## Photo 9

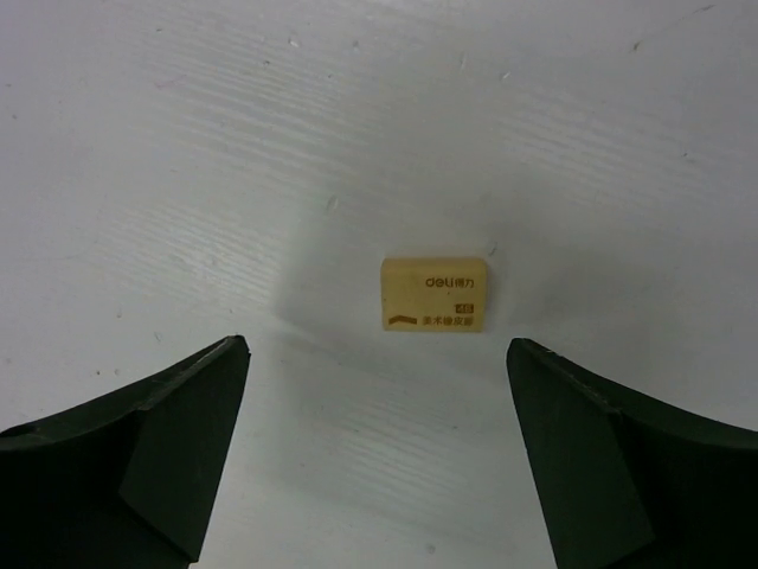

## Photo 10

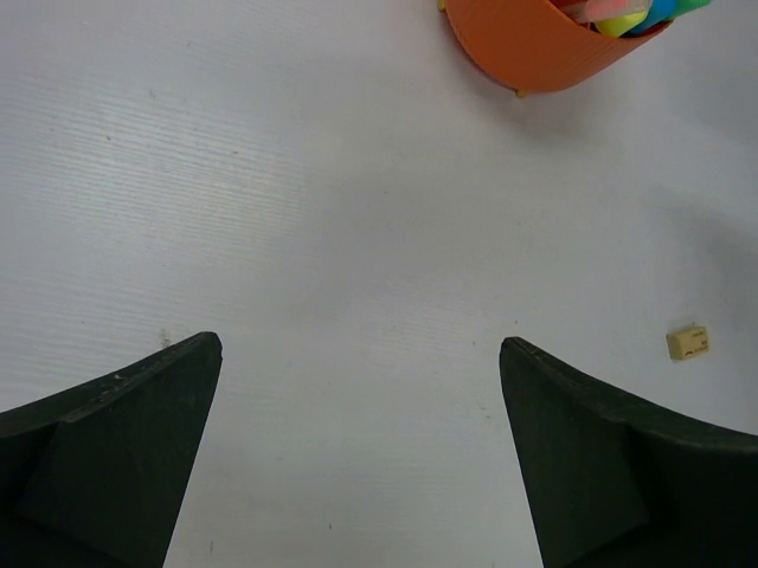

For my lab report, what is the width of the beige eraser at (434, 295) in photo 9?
approximately 0.023 meters
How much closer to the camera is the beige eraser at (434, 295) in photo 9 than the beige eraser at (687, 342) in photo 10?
0.240 meters
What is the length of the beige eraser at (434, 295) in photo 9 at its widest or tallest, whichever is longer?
approximately 0.033 meters
